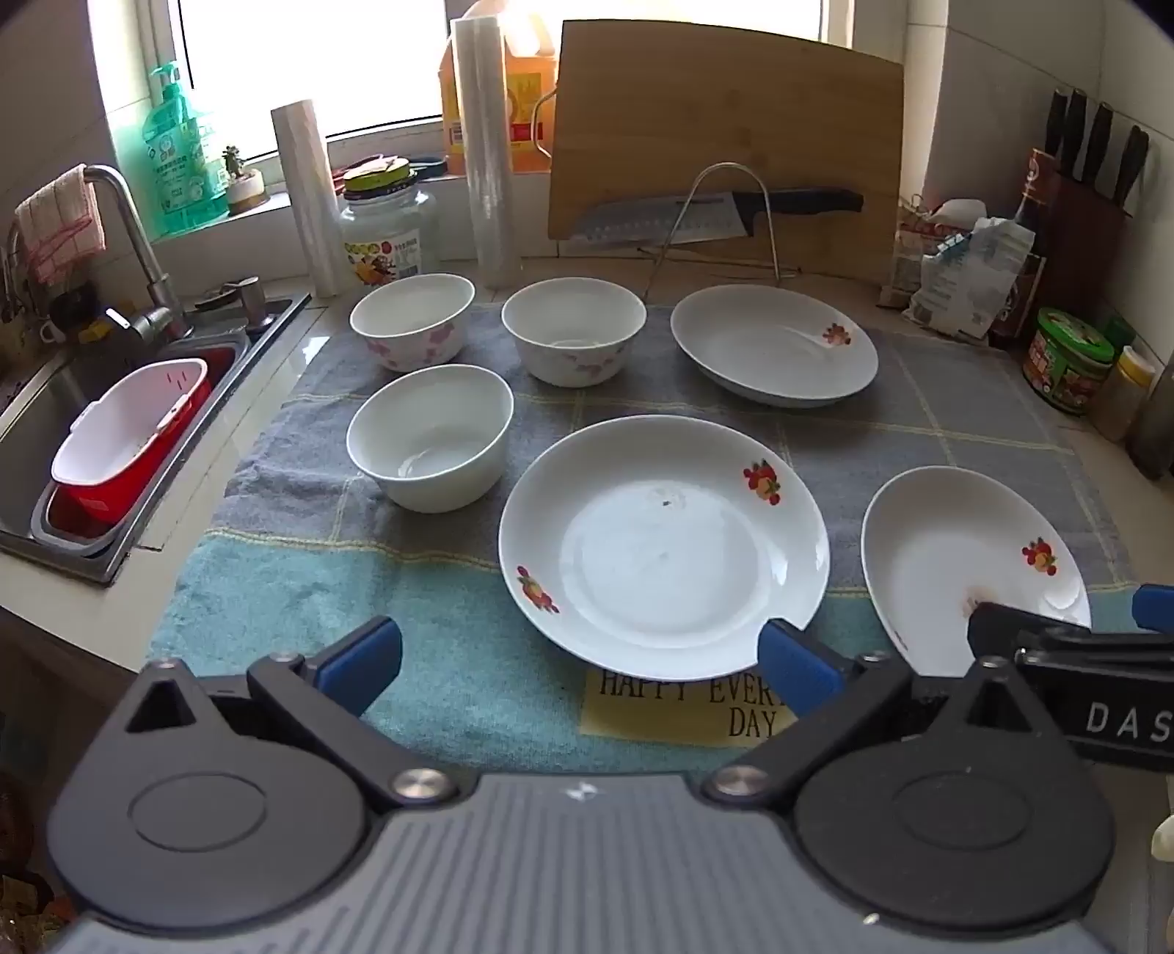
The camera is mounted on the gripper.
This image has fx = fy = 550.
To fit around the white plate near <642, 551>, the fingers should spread eighteen centimetres.
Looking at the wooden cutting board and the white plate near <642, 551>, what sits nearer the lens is the white plate.
